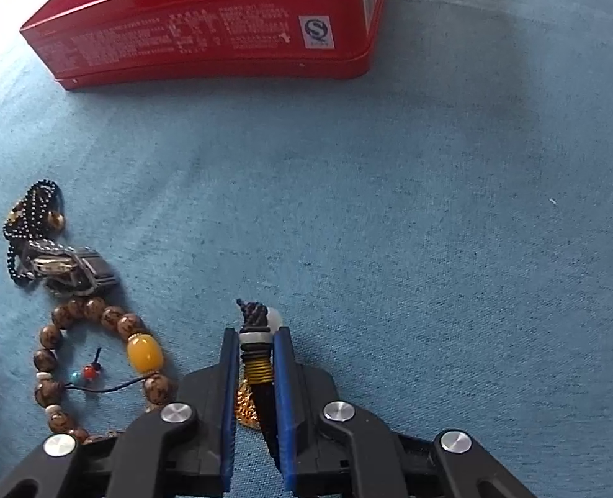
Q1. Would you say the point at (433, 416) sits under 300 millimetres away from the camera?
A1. Yes.

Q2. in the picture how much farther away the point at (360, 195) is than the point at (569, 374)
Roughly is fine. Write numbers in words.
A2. Forty-four millimetres.

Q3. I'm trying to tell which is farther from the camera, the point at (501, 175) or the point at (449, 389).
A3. The point at (501, 175).

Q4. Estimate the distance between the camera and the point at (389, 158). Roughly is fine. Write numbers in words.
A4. One hundred sixty-two millimetres.

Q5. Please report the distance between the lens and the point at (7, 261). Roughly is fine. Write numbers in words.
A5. One hundred seventy-three millimetres.

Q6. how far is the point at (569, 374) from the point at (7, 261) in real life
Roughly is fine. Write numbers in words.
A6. Two hundred eighty-three millimetres.

